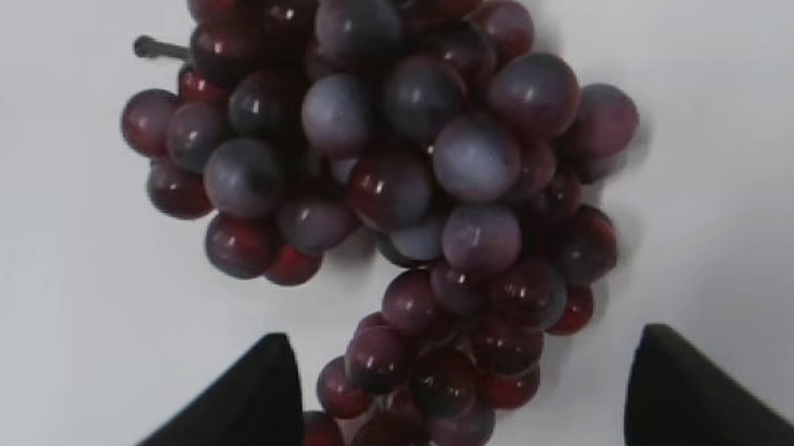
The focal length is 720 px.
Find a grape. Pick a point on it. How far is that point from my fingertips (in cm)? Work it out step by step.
Where the fingertips would meet: pixel (465, 391), depth: about 12.1 cm
Grape: pixel (395, 194), depth: about 15.3 cm
Ahead = object depth - fingertip depth = 15.3 - 12.1 = 3.2 cm
Right of the fingertips: about -1.5 cm
Down from the fingertips: about -3.5 cm
Distance = sqrt(ahead^2 + right^2 + down^2) = sqrt(3.2^2 + (-1.5)^2 + (-3.5)^2) = 5.0 cm
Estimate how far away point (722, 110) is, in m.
0.200
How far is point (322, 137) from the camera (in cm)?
15.2
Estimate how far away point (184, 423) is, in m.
0.090
